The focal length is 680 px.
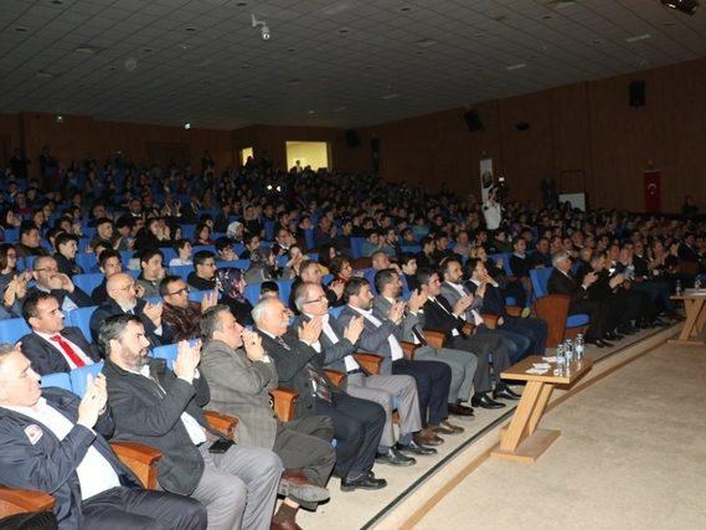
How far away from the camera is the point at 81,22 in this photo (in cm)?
834

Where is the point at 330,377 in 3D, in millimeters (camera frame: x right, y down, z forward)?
(-121, 611, 3676)

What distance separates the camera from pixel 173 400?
2.51 metres

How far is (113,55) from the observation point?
991cm

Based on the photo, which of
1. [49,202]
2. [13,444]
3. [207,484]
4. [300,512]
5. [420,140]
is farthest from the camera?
[420,140]

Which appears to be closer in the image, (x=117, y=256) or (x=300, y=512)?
(x=300, y=512)

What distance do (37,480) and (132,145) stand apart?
1560 cm

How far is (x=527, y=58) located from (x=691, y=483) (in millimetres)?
10184

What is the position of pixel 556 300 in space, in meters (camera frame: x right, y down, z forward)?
(1.87, 0.33, 6.27)

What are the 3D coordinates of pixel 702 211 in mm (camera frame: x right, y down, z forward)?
(7172, -1094, 14084)

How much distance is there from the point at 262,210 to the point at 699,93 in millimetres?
9441

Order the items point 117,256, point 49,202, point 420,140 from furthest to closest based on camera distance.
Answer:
point 420,140, point 49,202, point 117,256

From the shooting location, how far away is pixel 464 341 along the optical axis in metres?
4.87

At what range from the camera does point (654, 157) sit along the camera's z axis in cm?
1476

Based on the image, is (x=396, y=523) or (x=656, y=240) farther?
(x=656, y=240)

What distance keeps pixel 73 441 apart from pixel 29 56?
9149mm

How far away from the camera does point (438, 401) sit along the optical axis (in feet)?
13.6

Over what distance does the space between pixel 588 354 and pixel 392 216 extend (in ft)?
19.5

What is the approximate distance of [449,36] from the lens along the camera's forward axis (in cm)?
1024

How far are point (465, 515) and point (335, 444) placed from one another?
696 millimetres

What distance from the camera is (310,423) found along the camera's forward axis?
3.19m

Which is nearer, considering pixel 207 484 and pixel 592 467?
pixel 207 484

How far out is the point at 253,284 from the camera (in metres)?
5.12
